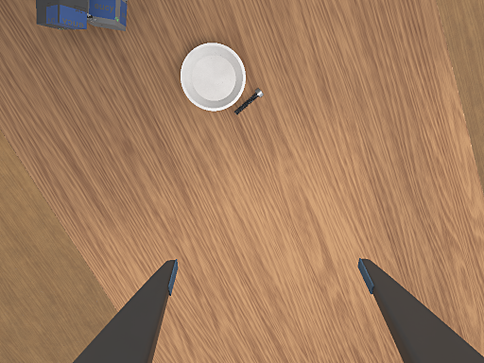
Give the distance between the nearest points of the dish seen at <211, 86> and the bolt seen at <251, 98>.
1 cm
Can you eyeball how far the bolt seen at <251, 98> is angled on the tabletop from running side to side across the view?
40 degrees
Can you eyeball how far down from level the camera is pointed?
74 degrees
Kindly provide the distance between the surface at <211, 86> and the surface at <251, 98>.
5 cm
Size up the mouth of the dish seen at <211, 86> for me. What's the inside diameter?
7 cm
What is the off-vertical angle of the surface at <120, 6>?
0 degrees
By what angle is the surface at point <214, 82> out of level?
0 degrees
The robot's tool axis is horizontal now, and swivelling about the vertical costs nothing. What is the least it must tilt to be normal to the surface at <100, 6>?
90 degrees
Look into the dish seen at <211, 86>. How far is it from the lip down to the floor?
2 cm
